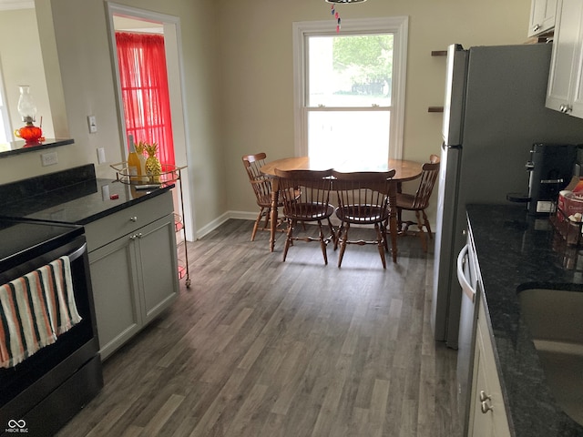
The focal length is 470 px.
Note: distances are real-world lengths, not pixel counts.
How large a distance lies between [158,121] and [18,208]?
235cm

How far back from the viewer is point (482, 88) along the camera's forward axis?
2.35 metres

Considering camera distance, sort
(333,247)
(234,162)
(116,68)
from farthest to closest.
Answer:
(234,162) → (333,247) → (116,68)

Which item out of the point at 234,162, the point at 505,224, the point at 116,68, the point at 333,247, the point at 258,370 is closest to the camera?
the point at 505,224

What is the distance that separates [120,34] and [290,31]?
167 centimetres

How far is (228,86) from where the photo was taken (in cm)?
520

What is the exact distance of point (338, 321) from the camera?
3.11 meters

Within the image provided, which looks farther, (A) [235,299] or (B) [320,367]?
(A) [235,299]

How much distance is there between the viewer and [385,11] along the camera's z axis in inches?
178

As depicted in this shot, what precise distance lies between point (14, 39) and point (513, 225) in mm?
4425

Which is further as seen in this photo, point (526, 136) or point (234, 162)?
point (234, 162)

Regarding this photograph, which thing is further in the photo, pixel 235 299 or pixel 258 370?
pixel 235 299

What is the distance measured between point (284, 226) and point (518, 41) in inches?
113

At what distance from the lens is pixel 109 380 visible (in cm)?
253

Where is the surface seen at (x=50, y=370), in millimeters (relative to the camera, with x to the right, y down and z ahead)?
(-1058, 670, 2049)

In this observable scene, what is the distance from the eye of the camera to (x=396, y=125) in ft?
15.6

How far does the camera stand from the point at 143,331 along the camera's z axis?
3.01 meters

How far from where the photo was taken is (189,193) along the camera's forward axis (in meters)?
4.64

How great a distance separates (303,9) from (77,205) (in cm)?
324

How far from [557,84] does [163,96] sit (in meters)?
3.72

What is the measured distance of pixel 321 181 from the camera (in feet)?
12.9

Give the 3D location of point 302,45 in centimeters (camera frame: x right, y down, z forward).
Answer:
(12, -180, 483)

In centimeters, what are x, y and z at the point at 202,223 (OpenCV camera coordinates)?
(-94, 5, 495)
